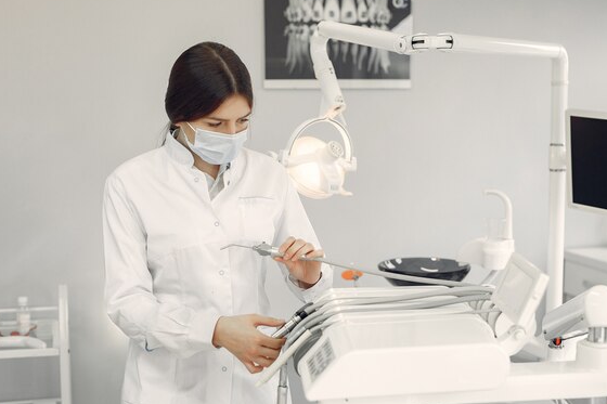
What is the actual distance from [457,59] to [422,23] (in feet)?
0.59

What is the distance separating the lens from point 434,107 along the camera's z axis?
9.43ft

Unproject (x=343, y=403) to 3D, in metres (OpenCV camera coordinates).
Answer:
(0.05, 0.24, 1.04)

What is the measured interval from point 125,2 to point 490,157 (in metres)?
1.30

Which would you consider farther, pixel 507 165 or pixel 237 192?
pixel 507 165

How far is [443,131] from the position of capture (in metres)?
2.90

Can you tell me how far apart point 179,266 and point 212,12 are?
123 cm

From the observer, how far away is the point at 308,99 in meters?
2.72

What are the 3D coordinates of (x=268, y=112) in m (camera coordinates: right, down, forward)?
(-0.11, -0.28, 2.70)

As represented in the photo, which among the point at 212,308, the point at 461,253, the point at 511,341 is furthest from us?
the point at 461,253

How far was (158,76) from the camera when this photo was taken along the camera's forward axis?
8.48 ft

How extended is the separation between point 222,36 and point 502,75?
97 cm

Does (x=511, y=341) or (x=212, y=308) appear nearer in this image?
(x=511, y=341)

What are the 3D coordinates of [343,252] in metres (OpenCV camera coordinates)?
(0.13, 0.17, 2.83)

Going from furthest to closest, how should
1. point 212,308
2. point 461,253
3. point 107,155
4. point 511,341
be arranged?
1. point 107,155
2. point 461,253
3. point 212,308
4. point 511,341

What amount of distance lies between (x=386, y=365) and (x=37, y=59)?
1.81 m

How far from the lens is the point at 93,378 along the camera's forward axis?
8.73 ft

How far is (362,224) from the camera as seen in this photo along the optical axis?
2.85 metres

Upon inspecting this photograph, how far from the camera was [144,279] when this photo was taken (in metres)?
1.56

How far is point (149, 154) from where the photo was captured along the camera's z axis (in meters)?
1.66

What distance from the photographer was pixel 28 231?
8.34 ft

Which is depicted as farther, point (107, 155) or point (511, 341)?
point (107, 155)

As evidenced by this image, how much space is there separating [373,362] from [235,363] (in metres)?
0.68
